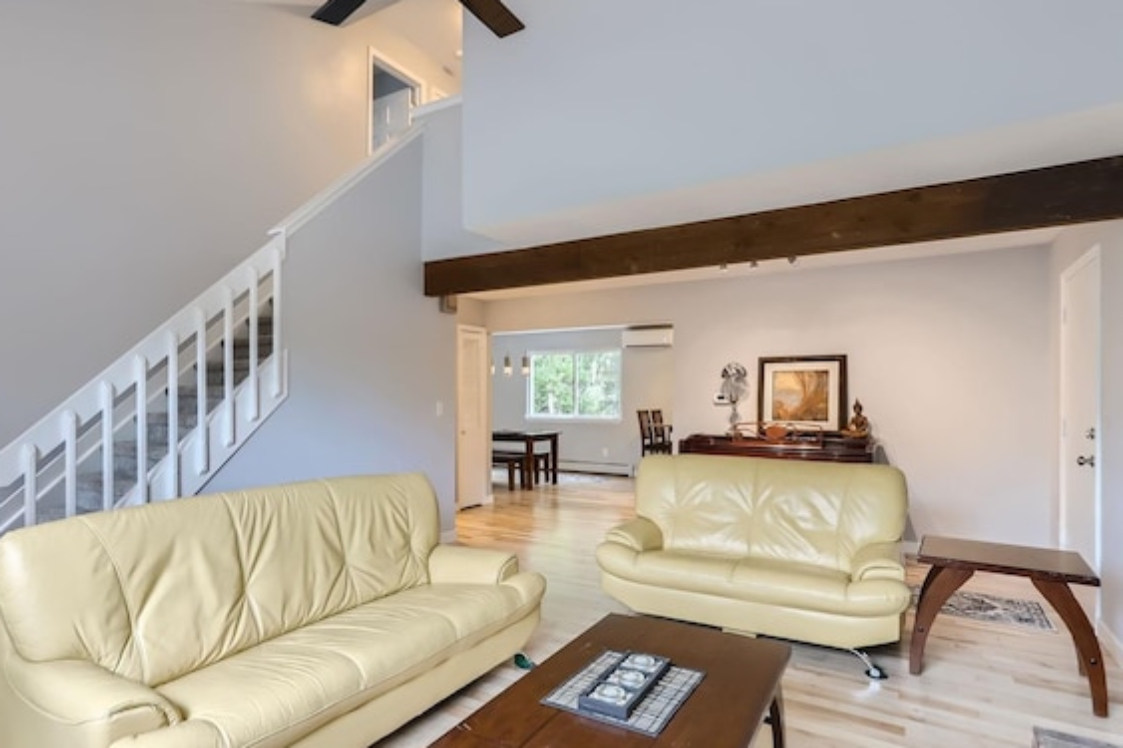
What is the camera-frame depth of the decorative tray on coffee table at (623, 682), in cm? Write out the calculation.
Opposite edges: (578, 708), (669, 660)
True size across the line of sight ≈ 28.8 cm
Size in pixels = √((669 - 578)² + (708 - 660)²) = 103 px
Focal length ≈ 670 px
Depth = focal length · true size / size in pixels = 670 · 28.8 / 103 = 187.3 cm
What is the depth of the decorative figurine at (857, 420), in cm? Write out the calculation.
Opposite edges: (856, 398), (856, 438)
True size across the line of sight ≈ 34.0 cm
Size in pixels = 438 - 398 = 40 px
Depth = focal length · true size / size in pixels = 670 · 34.0 / 40 = 569.5 cm
